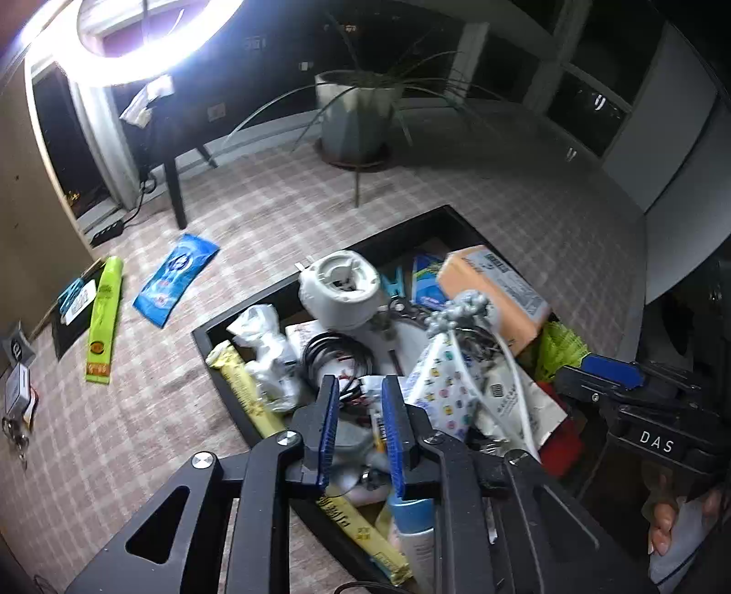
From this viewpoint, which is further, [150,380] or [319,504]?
[150,380]

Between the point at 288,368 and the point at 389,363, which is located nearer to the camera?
the point at 288,368

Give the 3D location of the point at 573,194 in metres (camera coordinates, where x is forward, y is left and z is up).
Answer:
(0.544, -0.566, 0.306)

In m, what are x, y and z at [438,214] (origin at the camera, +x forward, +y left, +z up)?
(0.323, -0.095, 0.116)

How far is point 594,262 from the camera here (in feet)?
1.36

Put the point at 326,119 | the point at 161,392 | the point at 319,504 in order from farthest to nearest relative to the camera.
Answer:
the point at 326,119 > the point at 161,392 > the point at 319,504

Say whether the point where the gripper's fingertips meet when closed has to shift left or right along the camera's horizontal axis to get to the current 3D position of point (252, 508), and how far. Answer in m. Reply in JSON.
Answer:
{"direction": "left", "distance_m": 0.025}

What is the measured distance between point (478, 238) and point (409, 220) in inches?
3.39

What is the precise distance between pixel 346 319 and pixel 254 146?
421 mm

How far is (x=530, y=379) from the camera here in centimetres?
21.6

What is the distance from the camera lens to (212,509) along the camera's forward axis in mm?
52

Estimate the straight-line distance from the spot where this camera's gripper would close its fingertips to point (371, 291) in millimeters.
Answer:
91

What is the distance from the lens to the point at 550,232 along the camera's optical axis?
16.71 inches

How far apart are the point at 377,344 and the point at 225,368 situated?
0.13 metres

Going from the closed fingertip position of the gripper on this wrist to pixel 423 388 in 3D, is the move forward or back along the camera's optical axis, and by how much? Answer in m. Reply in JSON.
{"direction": "forward", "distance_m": 0.052}

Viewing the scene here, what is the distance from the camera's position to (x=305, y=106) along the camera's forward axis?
18.33 inches

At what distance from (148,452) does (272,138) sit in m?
0.53

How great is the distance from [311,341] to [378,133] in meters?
0.34

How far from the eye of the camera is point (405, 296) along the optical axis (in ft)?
0.97

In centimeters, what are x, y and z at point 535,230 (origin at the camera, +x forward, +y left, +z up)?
(41.5, -30.9, 13.9)

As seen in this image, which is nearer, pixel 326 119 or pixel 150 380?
pixel 150 380

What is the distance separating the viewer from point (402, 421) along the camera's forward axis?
88 mm

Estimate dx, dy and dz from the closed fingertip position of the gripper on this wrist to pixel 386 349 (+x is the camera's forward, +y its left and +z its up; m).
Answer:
(0.105, -0.022, 0.001)

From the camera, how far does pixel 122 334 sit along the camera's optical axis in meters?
0.24

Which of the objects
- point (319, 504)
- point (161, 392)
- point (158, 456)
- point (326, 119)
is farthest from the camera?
point (326, 119)

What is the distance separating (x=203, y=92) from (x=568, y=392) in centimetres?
59.1

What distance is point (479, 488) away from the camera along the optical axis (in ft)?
0.18
